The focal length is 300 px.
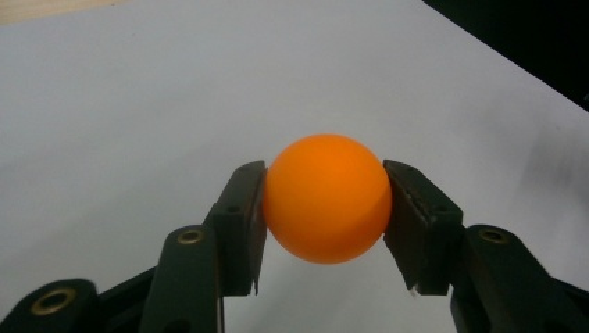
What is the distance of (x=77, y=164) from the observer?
18.8 centimetres

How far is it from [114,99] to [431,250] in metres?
0.234

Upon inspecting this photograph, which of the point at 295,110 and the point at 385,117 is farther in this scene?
the point at 385,117

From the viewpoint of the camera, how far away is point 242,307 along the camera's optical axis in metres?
0.169

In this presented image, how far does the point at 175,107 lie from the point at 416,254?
0.690 ft

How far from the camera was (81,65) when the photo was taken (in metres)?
0.230

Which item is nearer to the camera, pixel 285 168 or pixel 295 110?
pixel 285 168

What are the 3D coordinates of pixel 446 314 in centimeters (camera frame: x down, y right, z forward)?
(9.9, 10.2, 19.9)

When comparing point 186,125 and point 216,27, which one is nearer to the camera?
point 186,125

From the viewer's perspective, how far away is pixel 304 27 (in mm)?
337

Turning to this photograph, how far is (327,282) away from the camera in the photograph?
189mm

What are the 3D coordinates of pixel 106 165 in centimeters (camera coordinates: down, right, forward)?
(0.0, -12.1, 19.3)

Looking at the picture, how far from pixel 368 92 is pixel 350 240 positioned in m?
0.254

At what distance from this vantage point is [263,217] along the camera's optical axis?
0.289 feet

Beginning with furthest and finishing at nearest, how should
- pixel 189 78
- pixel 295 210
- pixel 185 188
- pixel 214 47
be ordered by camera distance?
pixel 214 47 > pixel 189 78 > pixel 185 188 > pixel 295 210

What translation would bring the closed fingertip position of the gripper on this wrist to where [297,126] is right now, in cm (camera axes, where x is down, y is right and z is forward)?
(-3.9, -0.7, 14.1)

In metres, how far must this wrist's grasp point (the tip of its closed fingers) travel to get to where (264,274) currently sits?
0.095

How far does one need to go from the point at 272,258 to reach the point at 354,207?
13.1 cm

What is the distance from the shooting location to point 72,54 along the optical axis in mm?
233

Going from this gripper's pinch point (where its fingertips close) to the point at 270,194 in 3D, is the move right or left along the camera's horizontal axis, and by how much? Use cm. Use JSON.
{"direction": "left", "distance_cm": 1.7}

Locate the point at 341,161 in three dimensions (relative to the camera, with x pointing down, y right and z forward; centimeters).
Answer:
(-0.1, 1.1, 7.0)

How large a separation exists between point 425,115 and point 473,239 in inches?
10.65

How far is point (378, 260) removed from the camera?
207 mm

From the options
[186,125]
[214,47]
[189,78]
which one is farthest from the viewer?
[214,47]

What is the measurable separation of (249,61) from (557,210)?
0.324 m

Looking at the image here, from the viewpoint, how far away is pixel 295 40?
0.318 meters

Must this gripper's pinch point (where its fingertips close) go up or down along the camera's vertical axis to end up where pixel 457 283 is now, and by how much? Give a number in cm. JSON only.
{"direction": "down", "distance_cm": 2.1}
